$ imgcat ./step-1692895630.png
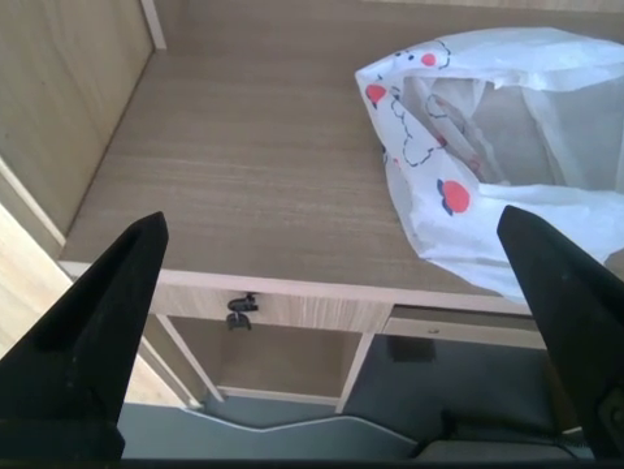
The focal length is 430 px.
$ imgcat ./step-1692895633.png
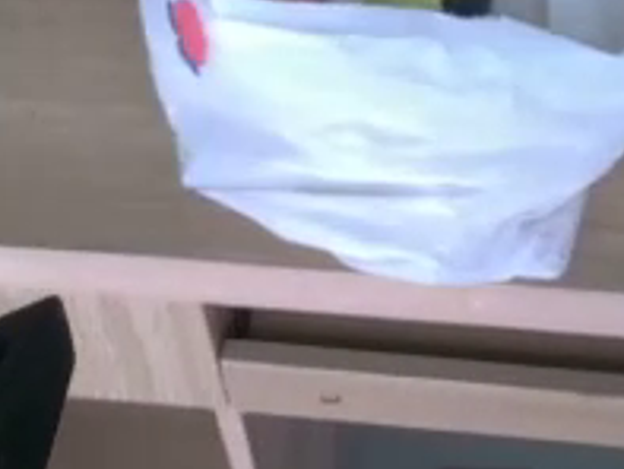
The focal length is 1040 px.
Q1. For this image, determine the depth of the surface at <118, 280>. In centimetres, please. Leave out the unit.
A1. 43.6

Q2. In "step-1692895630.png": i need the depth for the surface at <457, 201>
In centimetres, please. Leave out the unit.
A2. 32.3

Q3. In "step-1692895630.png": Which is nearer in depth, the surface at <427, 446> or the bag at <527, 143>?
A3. bag at <527, 143>

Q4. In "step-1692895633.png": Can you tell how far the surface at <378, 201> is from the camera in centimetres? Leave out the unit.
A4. 38.8

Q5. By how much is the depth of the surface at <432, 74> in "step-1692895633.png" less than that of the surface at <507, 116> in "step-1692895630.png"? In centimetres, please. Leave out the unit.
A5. 12.3

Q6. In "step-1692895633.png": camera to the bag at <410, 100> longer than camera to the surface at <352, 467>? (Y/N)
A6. N

